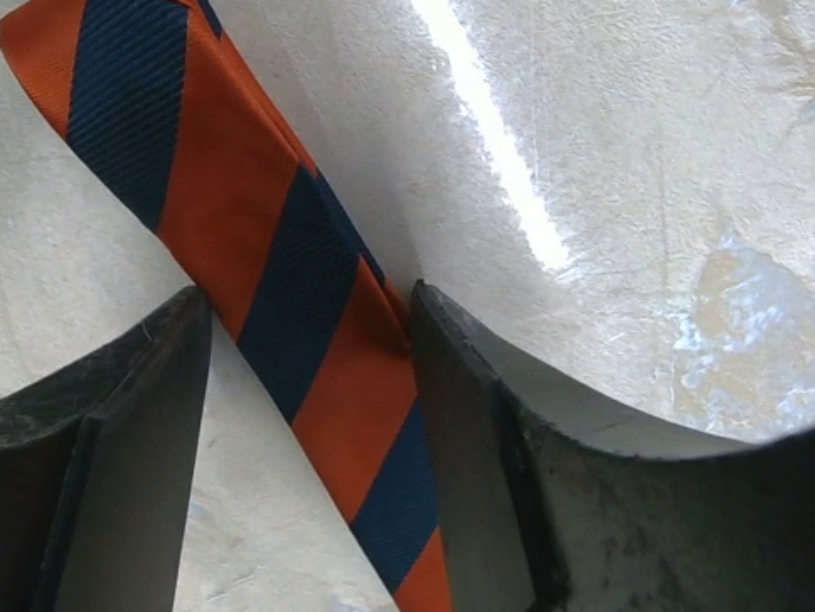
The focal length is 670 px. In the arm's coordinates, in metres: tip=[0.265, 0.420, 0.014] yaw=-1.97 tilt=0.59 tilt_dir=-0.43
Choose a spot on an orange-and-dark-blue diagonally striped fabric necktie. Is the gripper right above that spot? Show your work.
Orange-and-dark-blue diagonally striped fabric necktie: pixel (123, 56)
Where the gripper would land: (308, 297)
Gap right in the picture ≈ -0.032 m
Gap up in the picture ≈ 0.054 m
Picture right, in the arm's axes = (cos(yaw), sin(yaw)) = (cos(-1.97), sin(-1.97)) = (-0.389, -0.921)
Picture up, in the arm's axes = (-sin(yaw), cos(yaw)) = (0.921, -0.389)
Move = gap right · picture right + gap up · picture up = -0.032 · (-0.389, -0.921) + 0.054 · (0.921, -0.389) = (0.062, 0.008) m
Goal = tip + move = (0.265, 0.420) + (0.062, 0.008) = (0.327, 0.428) m
Distance to move = √(0.062² + 0.008²) = 0.063 m
Lined up (within 0.02 m)? 0.063 ≥ 0.02, so no
